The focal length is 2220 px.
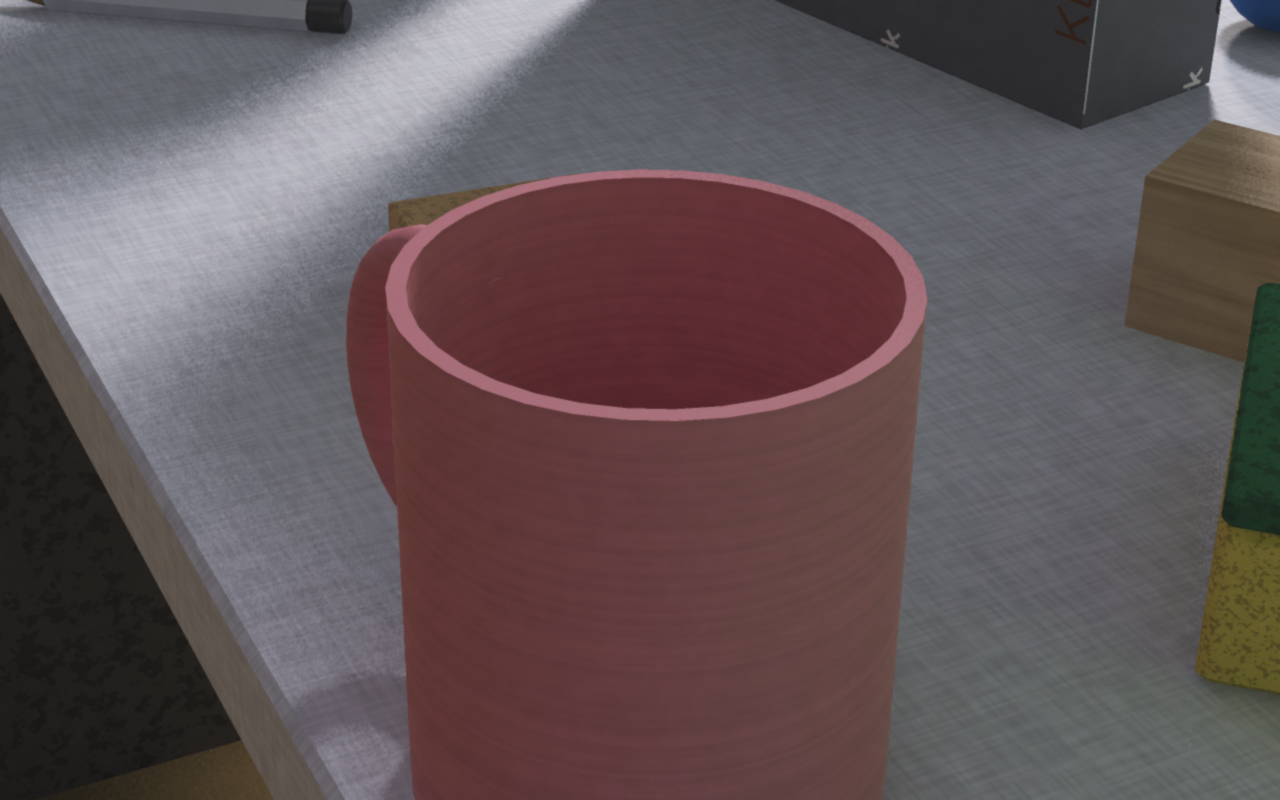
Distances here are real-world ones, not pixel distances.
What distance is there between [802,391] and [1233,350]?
0.23m

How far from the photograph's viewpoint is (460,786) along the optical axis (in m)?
0.34

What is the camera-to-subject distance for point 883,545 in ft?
1.08

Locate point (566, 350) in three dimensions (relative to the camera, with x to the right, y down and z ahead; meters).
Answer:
(-0.012, -0.008, 0.376)

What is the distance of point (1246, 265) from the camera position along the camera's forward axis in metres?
0.49

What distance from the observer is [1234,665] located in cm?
39.2

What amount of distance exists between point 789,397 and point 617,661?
0.05 meters

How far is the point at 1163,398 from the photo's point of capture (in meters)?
0.48

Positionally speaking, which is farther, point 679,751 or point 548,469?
point 679,751

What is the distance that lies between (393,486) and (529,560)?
0.298 feet

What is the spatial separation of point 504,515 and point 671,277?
7.5cm

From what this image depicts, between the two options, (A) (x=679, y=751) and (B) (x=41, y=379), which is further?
(B) (x=41, y=379)

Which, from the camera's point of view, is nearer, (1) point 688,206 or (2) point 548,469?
(2) point 548,469

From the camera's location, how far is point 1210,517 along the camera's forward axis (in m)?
0.44

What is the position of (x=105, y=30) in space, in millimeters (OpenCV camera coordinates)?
(-161, -111, 666)

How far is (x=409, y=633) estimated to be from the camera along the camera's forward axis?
1.140ft

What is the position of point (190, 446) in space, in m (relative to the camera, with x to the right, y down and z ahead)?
(-0.094, 0.010, 0.462)

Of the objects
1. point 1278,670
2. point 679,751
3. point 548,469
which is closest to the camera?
point 548,469

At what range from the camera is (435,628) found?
0.33 metres

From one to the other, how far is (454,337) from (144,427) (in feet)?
0.45

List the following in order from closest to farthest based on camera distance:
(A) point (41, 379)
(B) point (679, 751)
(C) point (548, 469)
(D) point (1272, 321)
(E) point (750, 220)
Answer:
(C) point (548, 469) → (B) point (679, 751) → (E) point (750, 220) → (D) point (1272, 321) → (A) point (41, 379)

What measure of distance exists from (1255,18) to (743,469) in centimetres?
42.1

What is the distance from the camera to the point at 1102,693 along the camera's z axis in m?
0.39
